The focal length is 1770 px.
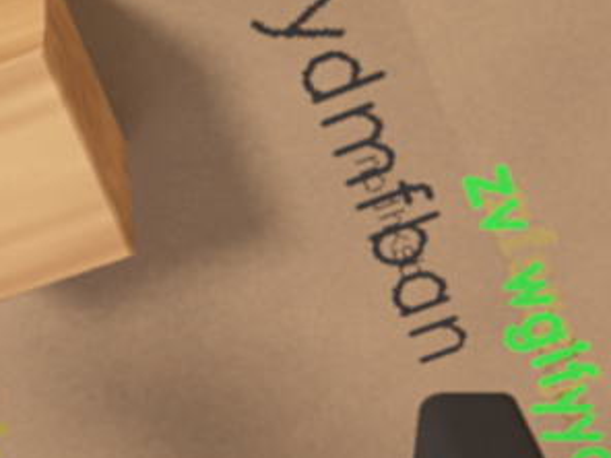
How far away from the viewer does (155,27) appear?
0.21m

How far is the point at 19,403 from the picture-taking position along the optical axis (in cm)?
23.5

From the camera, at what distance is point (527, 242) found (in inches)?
9.13

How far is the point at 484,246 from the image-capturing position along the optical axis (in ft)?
0.76

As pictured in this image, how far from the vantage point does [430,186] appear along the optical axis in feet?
0.74

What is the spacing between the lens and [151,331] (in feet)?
0.76
